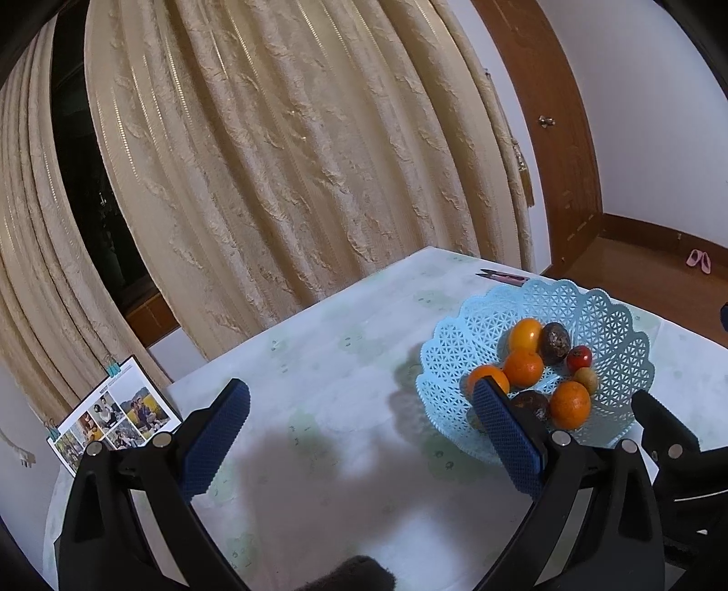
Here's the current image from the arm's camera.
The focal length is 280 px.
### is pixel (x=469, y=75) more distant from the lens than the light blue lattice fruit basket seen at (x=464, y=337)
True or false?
True.

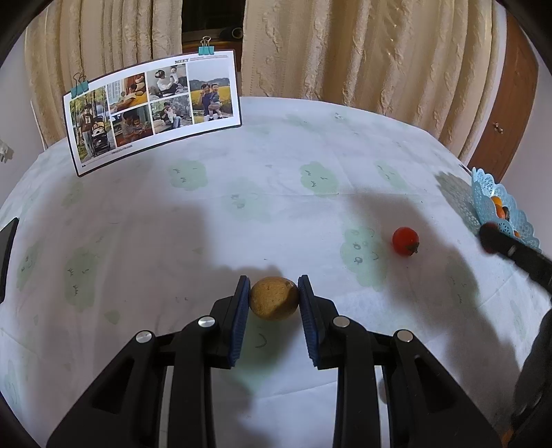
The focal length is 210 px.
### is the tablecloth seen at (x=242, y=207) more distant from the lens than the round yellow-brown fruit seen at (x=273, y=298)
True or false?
True.

